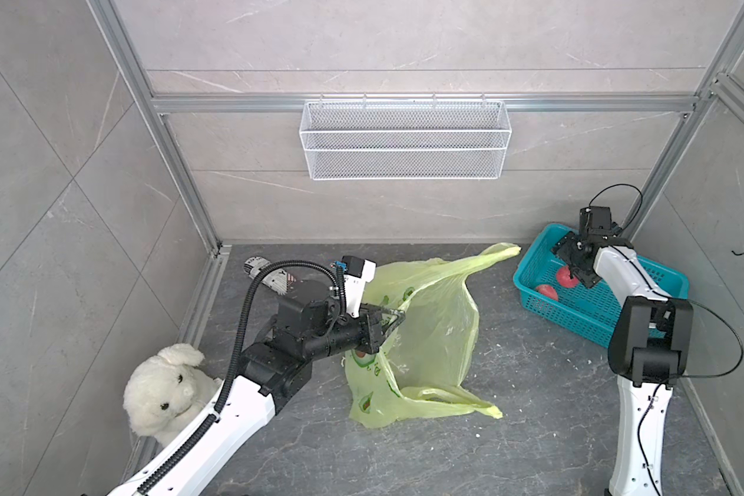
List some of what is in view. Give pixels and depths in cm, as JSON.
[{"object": "white wire mesh basket", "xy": [340, 144], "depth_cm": 90.1}]
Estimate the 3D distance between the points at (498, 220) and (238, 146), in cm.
70.7
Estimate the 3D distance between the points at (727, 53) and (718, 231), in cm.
35.3
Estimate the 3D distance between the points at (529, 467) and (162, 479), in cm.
67.0
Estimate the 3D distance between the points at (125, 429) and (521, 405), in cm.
76.0
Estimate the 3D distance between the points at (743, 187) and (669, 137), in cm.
22.2
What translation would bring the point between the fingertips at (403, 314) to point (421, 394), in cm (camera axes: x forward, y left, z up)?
0.6, -3.1, -13.7
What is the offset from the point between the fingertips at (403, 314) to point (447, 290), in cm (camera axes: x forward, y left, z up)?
12.7, -9.0, 3.7
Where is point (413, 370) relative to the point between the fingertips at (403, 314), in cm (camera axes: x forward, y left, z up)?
20.0, -2.6, -13.7
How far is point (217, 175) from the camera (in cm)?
109.6
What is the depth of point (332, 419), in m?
0.91
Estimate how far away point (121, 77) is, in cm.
86.2
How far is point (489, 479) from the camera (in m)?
0.83
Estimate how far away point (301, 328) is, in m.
0.56
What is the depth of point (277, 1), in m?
0.80
